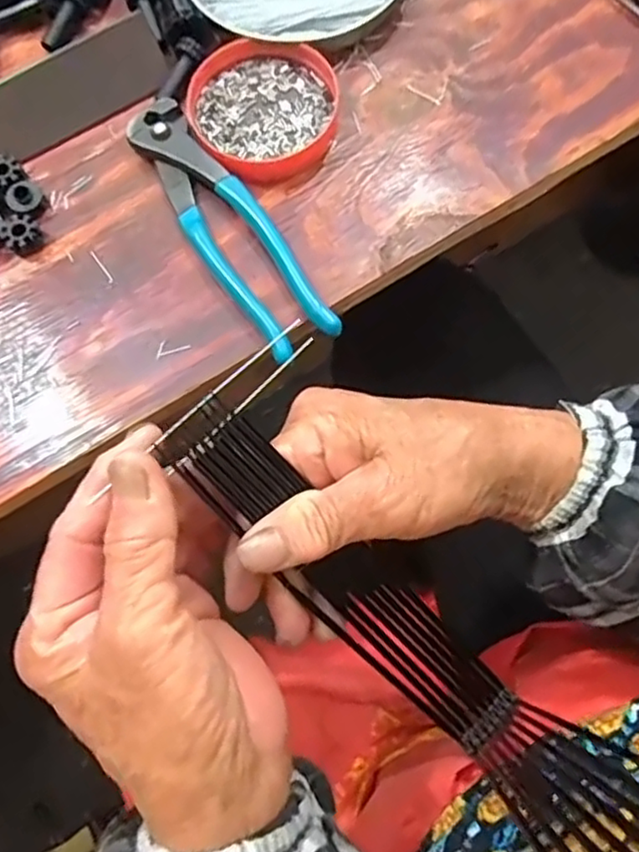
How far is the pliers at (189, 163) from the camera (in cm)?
34.0
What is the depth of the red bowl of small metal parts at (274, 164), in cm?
35.7
